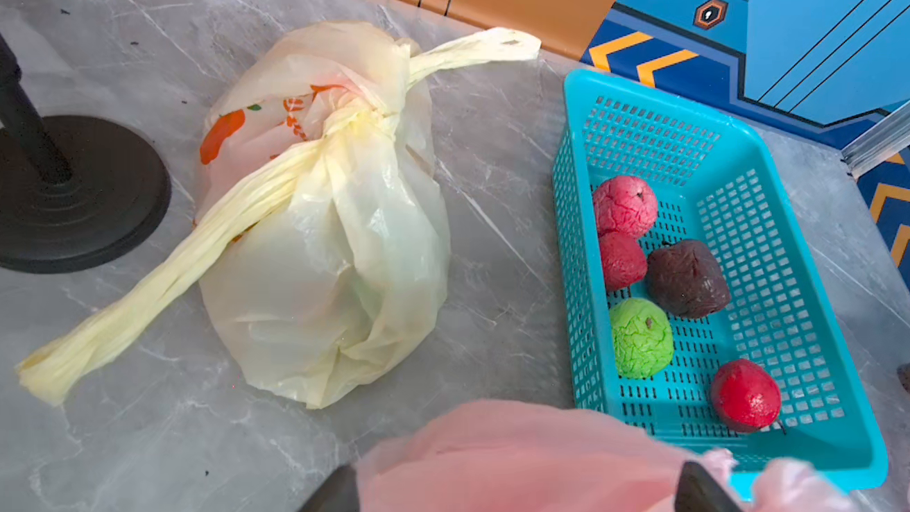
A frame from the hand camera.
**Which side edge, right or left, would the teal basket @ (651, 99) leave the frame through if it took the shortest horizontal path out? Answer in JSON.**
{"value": "right"}

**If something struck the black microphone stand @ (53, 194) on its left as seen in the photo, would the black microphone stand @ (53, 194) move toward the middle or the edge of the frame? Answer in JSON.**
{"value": "the middle"}

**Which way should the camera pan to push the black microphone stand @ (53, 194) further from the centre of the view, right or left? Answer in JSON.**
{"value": "right"}

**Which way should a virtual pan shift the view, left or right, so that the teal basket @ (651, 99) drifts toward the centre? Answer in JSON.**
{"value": "right"}

